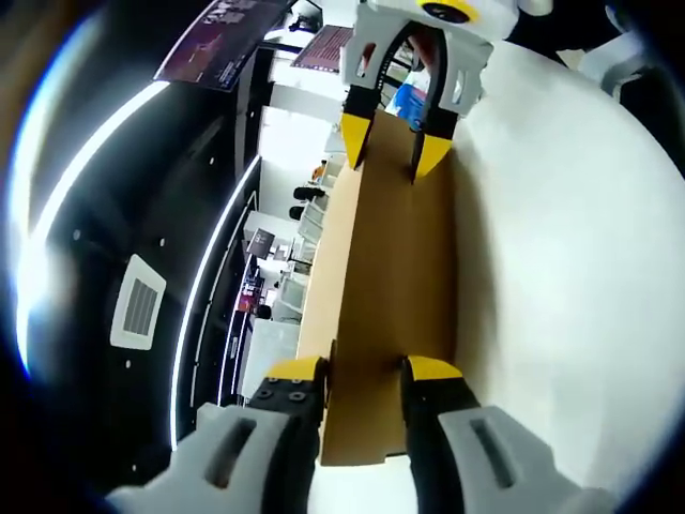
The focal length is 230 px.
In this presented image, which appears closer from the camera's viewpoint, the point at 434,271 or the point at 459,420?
the point at 459,420

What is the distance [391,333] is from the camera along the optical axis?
124 millimetres

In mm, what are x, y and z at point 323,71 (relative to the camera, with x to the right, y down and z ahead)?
(-118, -621, 546)

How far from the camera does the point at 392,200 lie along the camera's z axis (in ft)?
0.508

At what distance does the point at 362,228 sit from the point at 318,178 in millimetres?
5104

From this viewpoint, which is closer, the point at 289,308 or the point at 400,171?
the point at 400,171

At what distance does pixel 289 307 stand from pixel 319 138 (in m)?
4.024

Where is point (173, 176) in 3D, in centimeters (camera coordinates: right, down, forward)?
(-249.3, -112.5, 211.6)

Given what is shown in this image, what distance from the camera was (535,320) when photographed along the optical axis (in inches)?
3.84

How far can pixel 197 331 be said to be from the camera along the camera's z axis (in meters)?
3.602

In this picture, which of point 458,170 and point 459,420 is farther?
point 458,170

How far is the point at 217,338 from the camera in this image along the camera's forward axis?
451.5 cm

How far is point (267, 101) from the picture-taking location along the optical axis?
386.2 cm

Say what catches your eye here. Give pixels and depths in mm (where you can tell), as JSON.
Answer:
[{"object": "brown cardboard shoe box", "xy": [391, 289], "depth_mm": 132}, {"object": "white table", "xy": [567, 278]}, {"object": "vent", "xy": [137, 305]}]

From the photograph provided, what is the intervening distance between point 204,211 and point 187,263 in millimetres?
975

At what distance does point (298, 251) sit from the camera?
3801 millimetres

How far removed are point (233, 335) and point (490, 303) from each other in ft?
19.253

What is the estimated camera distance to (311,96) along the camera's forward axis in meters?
3.857
